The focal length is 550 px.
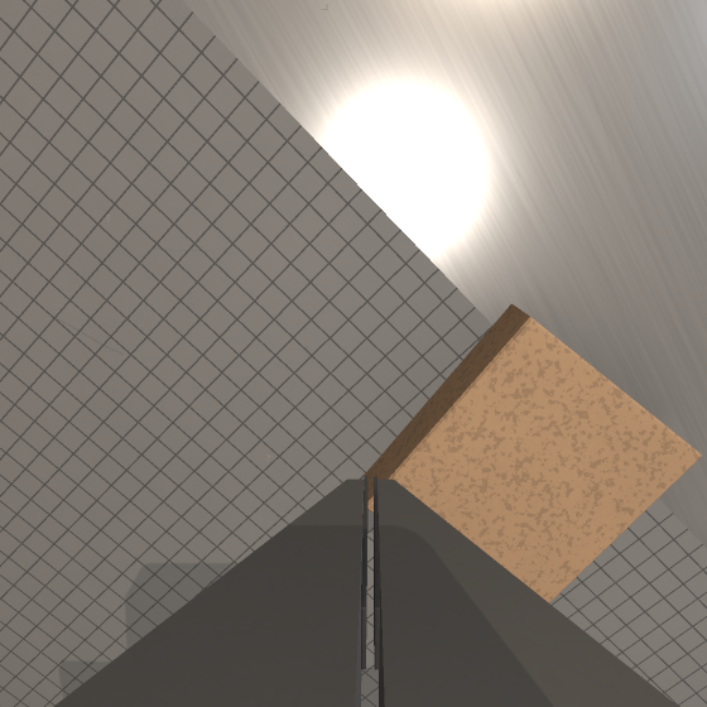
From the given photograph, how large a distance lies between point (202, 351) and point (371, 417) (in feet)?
0.211

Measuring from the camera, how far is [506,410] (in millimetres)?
171

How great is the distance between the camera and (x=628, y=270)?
0.184 meters

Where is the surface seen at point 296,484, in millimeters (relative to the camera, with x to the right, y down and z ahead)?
(-22, 49, 207)

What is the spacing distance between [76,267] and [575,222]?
168 millimetres

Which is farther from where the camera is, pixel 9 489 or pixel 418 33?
pixel 9 489

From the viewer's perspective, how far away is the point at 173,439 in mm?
204

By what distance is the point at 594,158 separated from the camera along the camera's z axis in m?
0.176

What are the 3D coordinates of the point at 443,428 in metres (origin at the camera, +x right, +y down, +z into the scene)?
(0.028, 0.024, 0.174)

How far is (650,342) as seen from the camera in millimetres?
190

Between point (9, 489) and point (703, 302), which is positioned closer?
point (703, 302)

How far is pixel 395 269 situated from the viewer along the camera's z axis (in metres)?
0.186

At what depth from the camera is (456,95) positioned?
0.565 ft

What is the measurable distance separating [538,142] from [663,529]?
148 mm

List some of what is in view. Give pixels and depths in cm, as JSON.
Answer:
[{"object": "box", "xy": [534, 455], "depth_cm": 17.5}]

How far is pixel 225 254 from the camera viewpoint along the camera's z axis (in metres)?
0.186

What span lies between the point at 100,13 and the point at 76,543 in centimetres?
18.7
